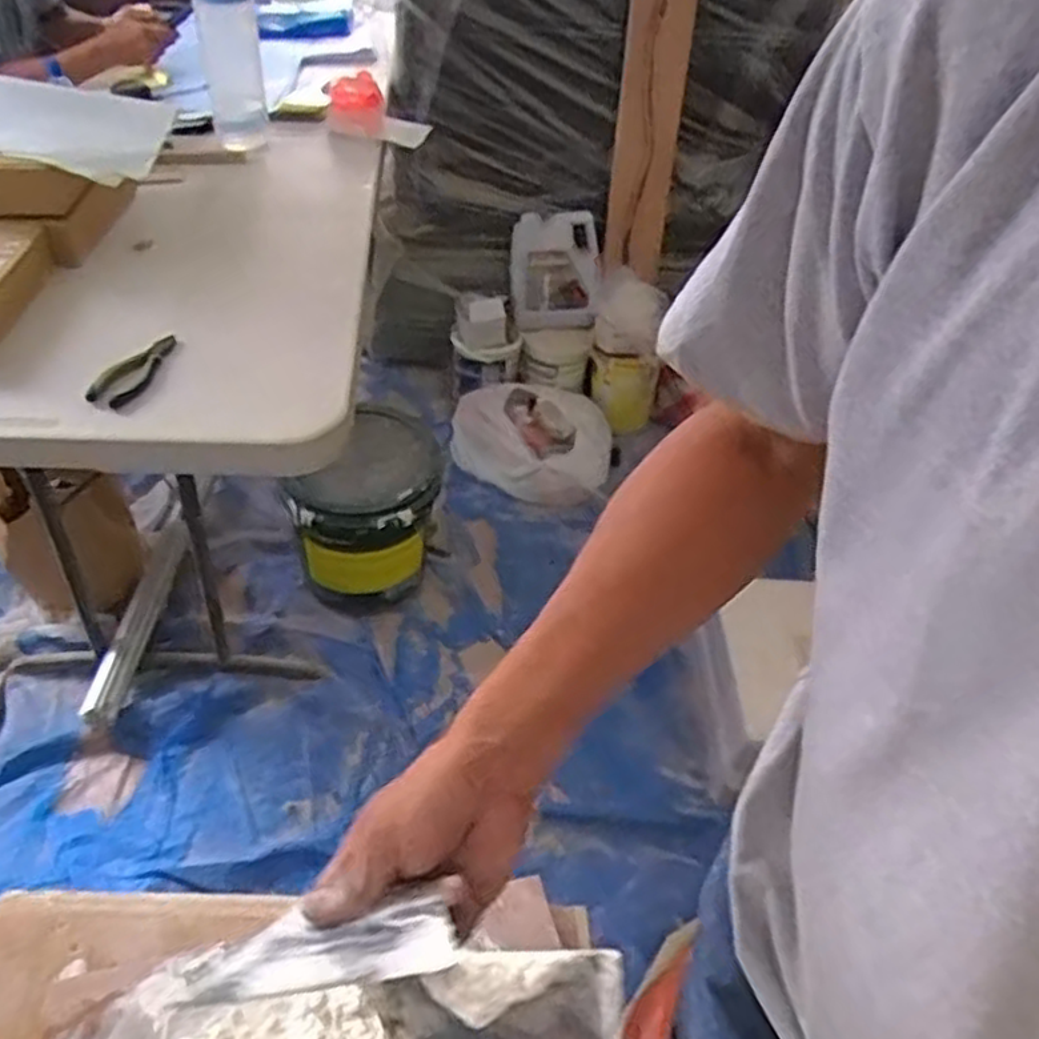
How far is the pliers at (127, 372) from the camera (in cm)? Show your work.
Edges: (87, 402), (177, 345)
Actual span across the view ≈ 13.6 cm
Span in pixels = sqrt((177 - 87)^2 + (402 - 345)^2) = 107 px
Focal length ≈ 860 px
Depth = focal length * actual span / span in pixels = 860 * 13.6 / 107 = 109.3 cm
